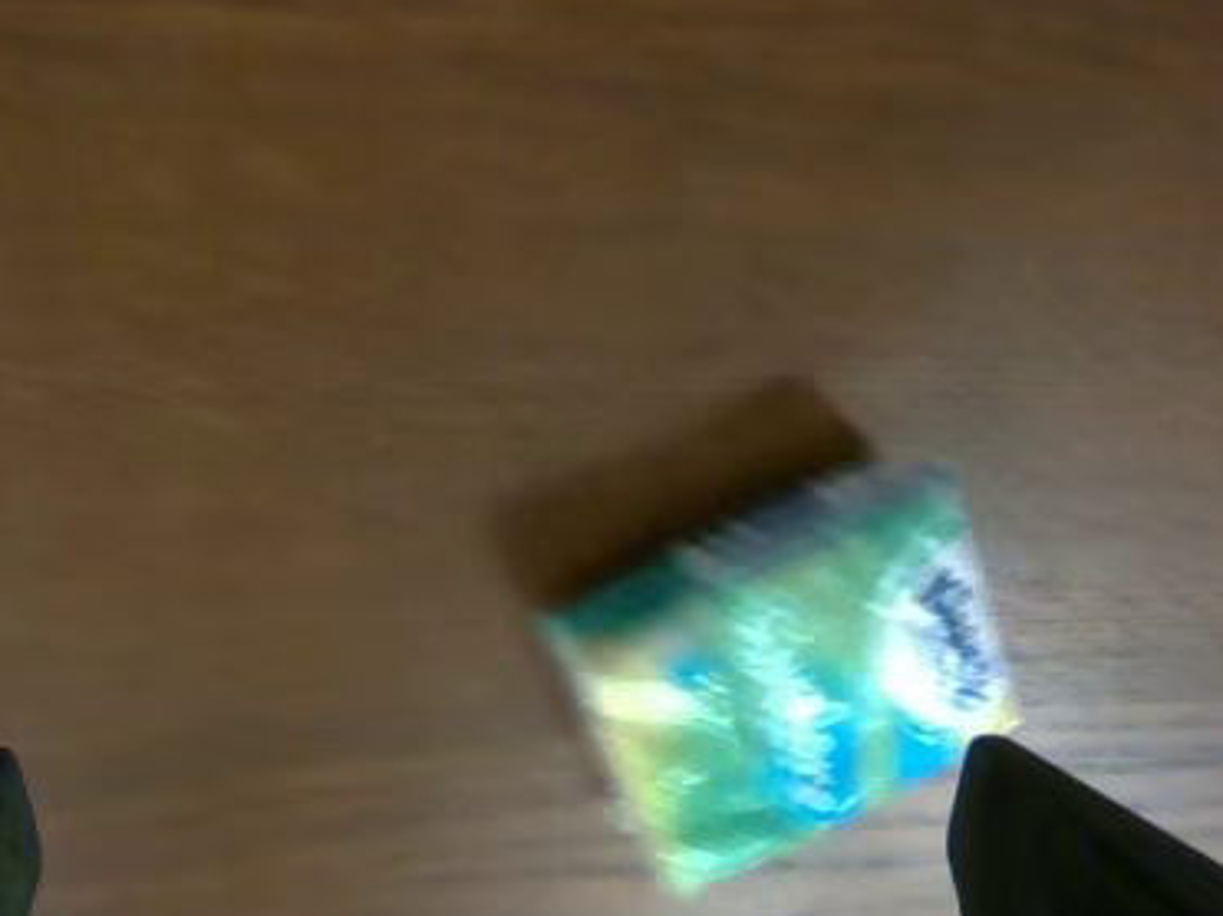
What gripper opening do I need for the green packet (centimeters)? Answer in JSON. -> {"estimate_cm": 7.3}
